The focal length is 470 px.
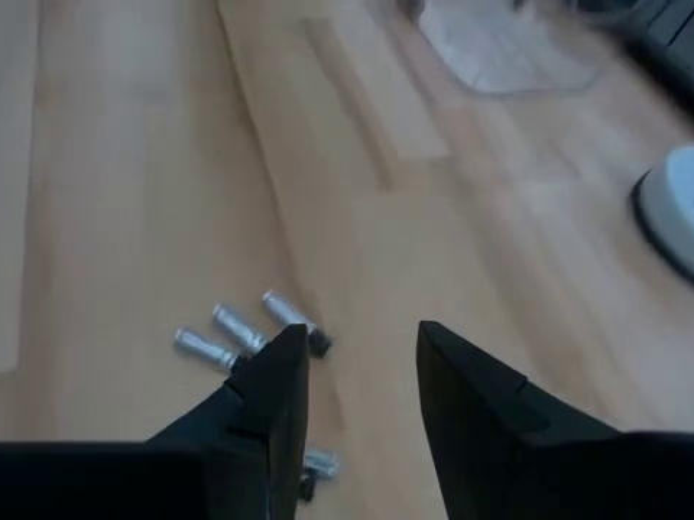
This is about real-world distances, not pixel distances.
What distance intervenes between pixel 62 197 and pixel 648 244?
0.37 meters

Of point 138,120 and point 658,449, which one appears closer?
point 658,449

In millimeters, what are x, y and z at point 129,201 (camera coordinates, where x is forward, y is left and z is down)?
(259, 124, -33)

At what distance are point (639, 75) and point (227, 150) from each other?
40.4 centimetres

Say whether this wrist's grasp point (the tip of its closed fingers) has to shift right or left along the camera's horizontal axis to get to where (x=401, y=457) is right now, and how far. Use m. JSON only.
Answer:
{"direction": "right", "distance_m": 0.023}

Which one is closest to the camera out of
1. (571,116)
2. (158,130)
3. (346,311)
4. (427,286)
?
(346,311)

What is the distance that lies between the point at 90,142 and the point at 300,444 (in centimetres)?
26.3

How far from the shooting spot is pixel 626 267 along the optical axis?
0.32m

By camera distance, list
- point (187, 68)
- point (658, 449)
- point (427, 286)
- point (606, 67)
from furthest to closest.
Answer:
1. point (606, 67)
2. point (187, 68)
3. point (427, 286)
4. point (658, 449)

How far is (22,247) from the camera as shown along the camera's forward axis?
0.23m

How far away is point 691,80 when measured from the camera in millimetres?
440

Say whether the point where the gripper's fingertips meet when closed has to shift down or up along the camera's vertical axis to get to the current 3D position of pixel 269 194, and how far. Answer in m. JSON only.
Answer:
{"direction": "up", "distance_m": 0.059}

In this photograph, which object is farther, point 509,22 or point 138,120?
point 509,22

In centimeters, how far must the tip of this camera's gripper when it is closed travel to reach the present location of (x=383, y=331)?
14.2

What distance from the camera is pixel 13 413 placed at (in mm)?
186

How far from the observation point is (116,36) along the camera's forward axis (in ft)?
1.11

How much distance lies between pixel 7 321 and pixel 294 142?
0.20 m

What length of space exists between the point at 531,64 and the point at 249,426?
0.46 metres

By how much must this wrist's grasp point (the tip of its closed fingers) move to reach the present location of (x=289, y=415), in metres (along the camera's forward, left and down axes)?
(-0.033, 0.011, 0.007)

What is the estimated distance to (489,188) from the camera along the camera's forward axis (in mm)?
330

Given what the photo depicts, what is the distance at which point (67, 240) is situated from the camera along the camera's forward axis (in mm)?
237

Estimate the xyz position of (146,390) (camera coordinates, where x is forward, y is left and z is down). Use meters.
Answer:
(0.205, 0.090, 0.059)

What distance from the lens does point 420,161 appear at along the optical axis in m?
0.33

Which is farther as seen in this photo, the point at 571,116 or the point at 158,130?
the point at 571,116

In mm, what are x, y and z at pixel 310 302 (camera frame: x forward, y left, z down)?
(249, 20, 23)

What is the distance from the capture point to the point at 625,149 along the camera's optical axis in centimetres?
39.1

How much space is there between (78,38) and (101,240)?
188 mm
